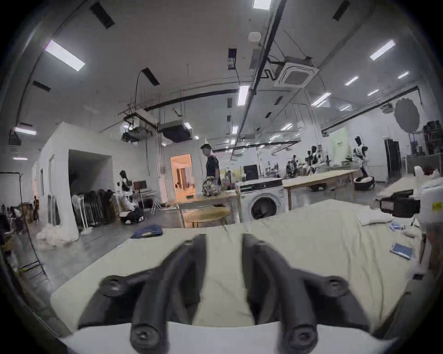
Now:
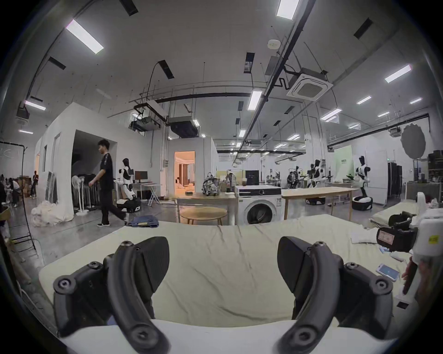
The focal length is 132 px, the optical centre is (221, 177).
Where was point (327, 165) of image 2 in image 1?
[324, 149]
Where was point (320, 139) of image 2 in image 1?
[313, 125]
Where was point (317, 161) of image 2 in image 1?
[313, 147]
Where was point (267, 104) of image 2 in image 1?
[256, 97]
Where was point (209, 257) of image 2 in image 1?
[218, 259]
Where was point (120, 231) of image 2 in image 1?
[125, 244]
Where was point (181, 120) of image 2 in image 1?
[172, 125]
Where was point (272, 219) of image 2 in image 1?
[277, 212]
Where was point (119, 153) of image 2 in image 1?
[115, 166]
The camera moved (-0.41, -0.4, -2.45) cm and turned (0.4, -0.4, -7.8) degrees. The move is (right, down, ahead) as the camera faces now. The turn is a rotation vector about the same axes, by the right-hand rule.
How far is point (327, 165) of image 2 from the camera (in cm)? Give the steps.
Match in image 1: (324, 149)
Lens distortion: too large to triangulate
Estimated depth ≈ 562.7 cm
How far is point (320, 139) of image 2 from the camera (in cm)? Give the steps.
Match in image 1: (313, 125)
Lens distortion: too large to triangulate
Estimated depth ≈ 569.0 cm
